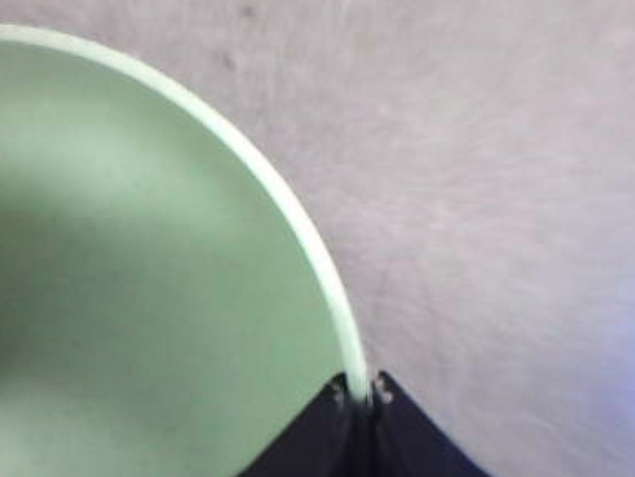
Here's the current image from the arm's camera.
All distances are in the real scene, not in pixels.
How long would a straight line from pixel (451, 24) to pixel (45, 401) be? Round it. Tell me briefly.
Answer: Somewhere around 25 centimetres.
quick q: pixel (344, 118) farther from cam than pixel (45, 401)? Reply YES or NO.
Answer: YES
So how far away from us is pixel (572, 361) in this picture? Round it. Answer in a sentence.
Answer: Its depth is about 33 centimetres.
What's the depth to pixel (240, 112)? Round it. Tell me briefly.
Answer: 34 centimetres, roughly.
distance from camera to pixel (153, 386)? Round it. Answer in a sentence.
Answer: Its depth is about 17 centimetres.
